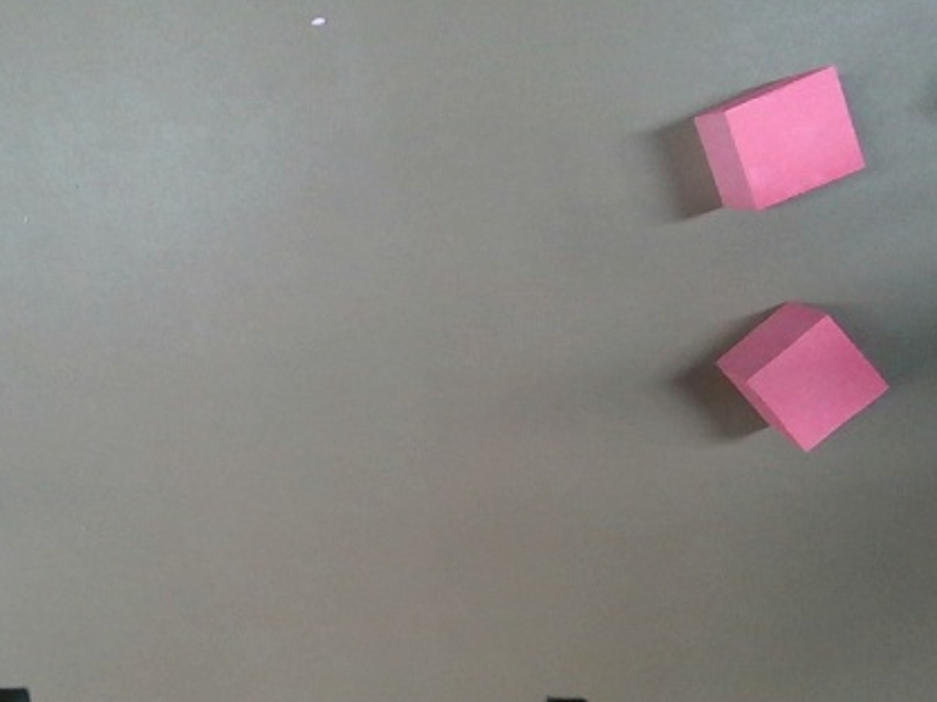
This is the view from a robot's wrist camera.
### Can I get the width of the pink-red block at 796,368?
roughly 6.4 cm

